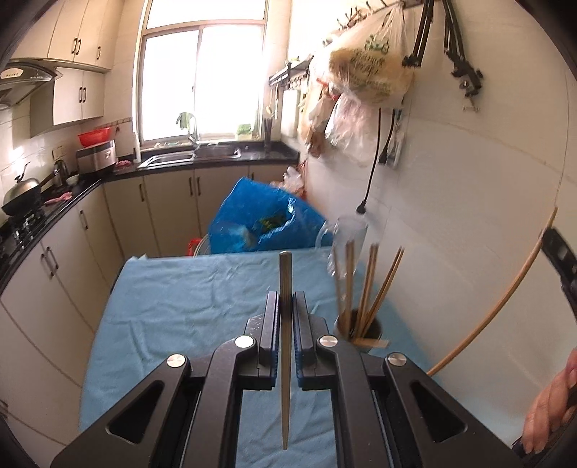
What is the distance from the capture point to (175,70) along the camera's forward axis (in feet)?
4.315

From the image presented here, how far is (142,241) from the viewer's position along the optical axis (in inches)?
57.24

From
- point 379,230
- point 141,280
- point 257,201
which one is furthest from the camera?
point 257,201

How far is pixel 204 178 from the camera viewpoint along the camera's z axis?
4.423 ft

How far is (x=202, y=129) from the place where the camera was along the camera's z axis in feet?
5.571

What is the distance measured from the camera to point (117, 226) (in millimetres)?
1326

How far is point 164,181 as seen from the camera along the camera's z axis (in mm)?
1274

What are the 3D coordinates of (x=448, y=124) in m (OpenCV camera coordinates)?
(0.380, -0.274, 0.360)

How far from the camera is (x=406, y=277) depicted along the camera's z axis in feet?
1.906

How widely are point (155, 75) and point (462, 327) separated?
8.102ft

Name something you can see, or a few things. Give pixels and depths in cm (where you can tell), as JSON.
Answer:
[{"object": "blue plastic bag", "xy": [260, 221], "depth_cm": 89.8}, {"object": "wall", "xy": [445, 150], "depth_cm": 39.3}, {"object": "glass pitcher", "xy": [348, 238]}, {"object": "wooden chopstick", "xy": [285, 346]}, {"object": "stove", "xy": [25, 225]}, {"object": "dark utensil cup", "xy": [357, 329], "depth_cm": 35.0}]

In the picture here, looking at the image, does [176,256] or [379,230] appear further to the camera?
[176,256]

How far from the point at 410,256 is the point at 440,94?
458 millimetres

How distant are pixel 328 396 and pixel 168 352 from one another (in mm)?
304

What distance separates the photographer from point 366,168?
0.730m

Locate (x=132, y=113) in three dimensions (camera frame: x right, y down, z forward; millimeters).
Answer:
(-1321, -1098, 1322)

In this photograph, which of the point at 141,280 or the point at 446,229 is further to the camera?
the point at 141,280

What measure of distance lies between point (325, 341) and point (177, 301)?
47.2cm
